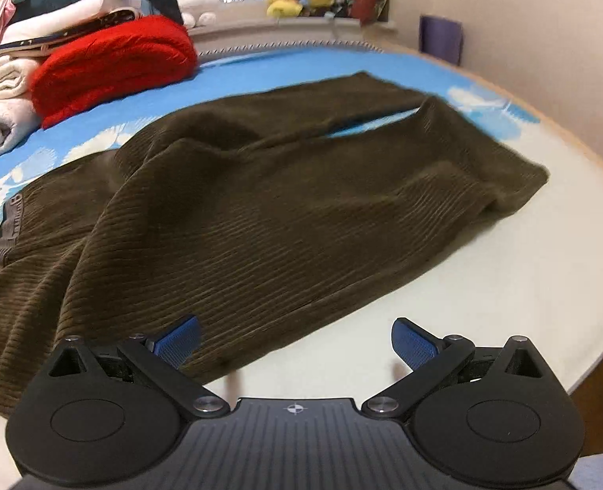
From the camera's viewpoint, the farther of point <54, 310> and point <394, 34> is point <394, 34>.
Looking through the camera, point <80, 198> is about 31.5 cm away.
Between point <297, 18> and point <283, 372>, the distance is 145.6 cm.
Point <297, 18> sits 108.1 cm from the camera.
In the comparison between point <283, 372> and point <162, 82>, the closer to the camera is point <283, 372>.
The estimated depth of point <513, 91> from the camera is 85.4 cm.
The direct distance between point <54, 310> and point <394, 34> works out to 169.4 cm.
